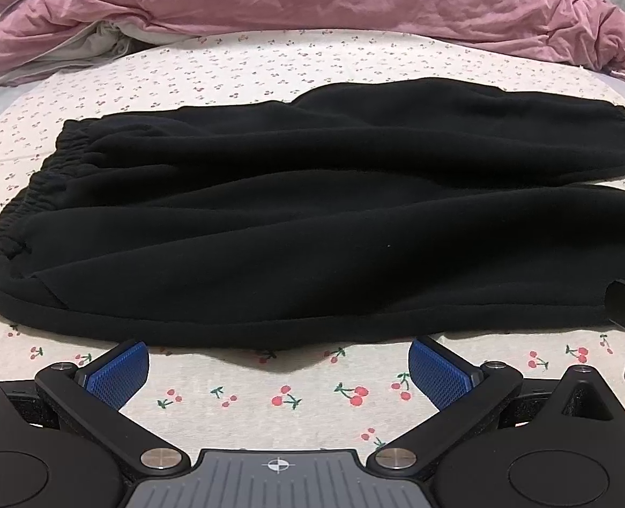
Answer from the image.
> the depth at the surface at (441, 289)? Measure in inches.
Roughly 9.7 in.
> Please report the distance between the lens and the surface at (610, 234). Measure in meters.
Roughly 0.272 m.
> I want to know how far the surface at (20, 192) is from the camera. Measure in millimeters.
Approximately 327 mm.
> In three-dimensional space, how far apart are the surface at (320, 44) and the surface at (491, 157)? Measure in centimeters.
Looks like 46.8 cm.
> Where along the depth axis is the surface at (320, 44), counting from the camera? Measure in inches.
I'd estimate 25.8 in.
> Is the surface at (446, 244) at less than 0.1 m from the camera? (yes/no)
no
